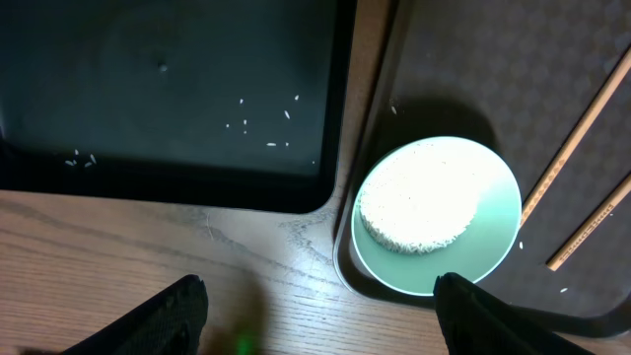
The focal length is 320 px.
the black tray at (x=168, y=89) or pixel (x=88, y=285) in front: the black tray at (x=168, y=89)
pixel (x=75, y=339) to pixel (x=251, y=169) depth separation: 1.8 inches
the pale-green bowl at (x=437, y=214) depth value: 10.2 inches
